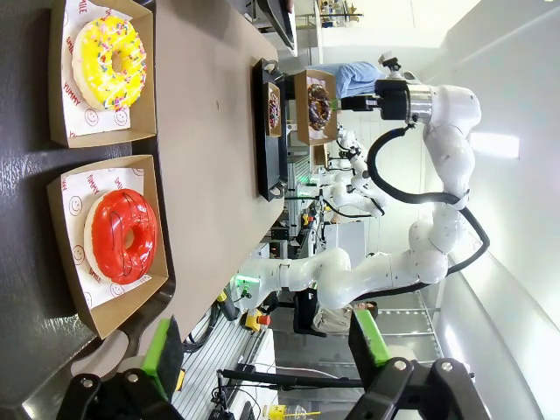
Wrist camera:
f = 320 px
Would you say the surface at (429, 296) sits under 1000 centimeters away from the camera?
Yes
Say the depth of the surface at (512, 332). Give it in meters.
2.094 meters
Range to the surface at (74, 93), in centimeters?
22.8 centimeters
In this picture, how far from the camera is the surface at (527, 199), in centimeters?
206.1 centimeters
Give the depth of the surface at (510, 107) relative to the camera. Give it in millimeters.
2237 millimeters
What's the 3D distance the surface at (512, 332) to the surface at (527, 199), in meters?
1.171 meters
